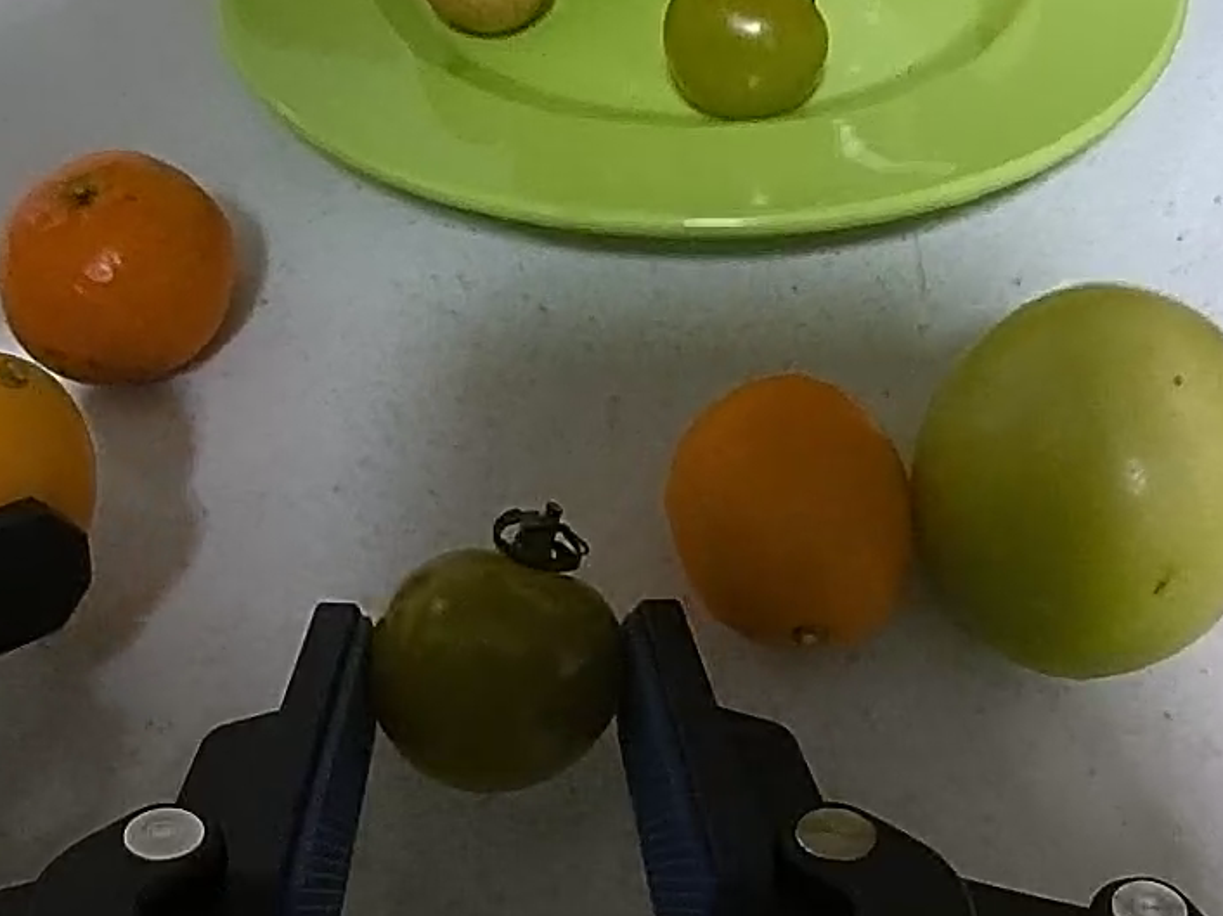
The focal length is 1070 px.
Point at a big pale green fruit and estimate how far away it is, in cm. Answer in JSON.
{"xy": [1097, 480], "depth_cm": 10.4}
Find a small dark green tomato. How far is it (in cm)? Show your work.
Location: (499, 670)
Edges: (389, 736), (602, 597)
Size in pixels = √((602 − 389)² + (736 − 597)²) = 254 px
Real size ≈ 2.8 cm
Depth = focal length × real size ÷ size in pixels = 1070 × 2.8 ÷ 254 = 11.8 cm
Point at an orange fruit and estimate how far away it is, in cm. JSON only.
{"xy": [789, 509], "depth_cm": 12.3}
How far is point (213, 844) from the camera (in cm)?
7.6
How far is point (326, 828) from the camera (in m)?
0.086
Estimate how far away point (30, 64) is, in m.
0.261
